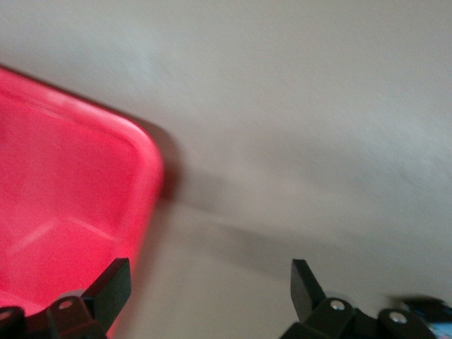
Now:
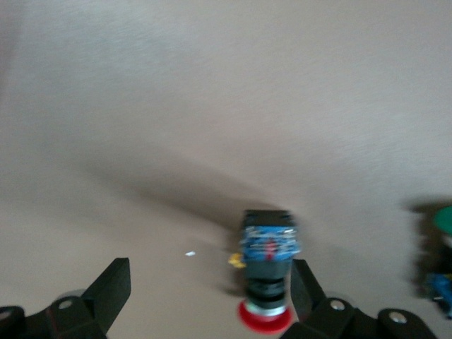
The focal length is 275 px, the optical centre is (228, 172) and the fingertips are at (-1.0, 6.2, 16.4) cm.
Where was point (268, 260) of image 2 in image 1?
out of view
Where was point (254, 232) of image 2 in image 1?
[429, 328]
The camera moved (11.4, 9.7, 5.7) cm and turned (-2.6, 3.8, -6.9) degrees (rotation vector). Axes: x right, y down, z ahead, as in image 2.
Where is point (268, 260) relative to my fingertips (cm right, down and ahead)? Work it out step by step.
In image 1: out of view, so can't triangulate
Depth by eye ≈ 17.5 cm
Right of the camera = (x - centre x) × depth / focal length = (268 - 228) × 17.5 / 275 = 2.5 cm
Down from the camera = (y - centre y) × depth / focal length = (260 - 172) × 17.5 / 275 = 5.6 cm
From the fingertips = (right, down, depth) - fingertips = (2.5, 5.6, 17.5) - (-1.0, 6.2, 16.4) = (3.5, -0.6, 1.1) cm
Is that point where the fingertips would close? maybe
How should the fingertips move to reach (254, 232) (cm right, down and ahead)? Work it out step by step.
In image 1: (429, 328)
Lens distortion: small
Corrected for the turn = (429, 328) rotated by (2.6, -3.8, 6.9) degrees = (380, 326)
Shift in x = 380 - 254 = 126 px
Pixels from centre = 380 - 228 = 152 px
Depth = (focal length × move right - pixels from centre × move ahead) / shift = (275 × 11.4 - 152 × 5.7) / 126 = (3135 - 866.4) / 126 = 2268.6 / 126 = 18.0 cm
Right of the camera = (x - centre x) × depth / focal length = (254 - 228) × 18.0 / 275 = 1.7 cm
Down from the camera = (y - centre y) × depth / focal length = (232 - 172) × 18.0 / 275 = 3.9 cm
From the fingertips = (right, down, depth) - fingertips = (1.7, 3.9, 18.0) - (-1.0, 6.2, 16.4) = (2.7, -2.3, 1.6) cm
Is that point where the fingertips would close? no
